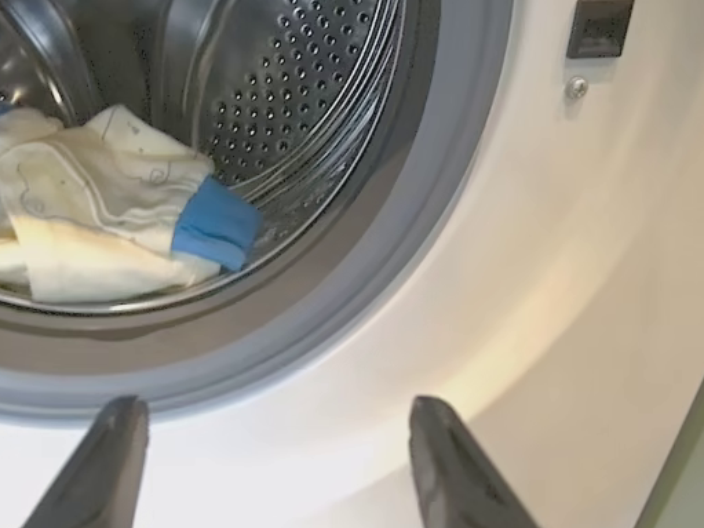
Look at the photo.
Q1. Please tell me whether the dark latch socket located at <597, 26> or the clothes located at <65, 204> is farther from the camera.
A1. the clothes

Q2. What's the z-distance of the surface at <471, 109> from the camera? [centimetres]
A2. 28.0 cm

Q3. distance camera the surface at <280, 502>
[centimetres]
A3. 35.8 cm

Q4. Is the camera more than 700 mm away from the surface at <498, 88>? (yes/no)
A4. no

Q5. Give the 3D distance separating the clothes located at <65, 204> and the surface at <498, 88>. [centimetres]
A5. 23.1 cm

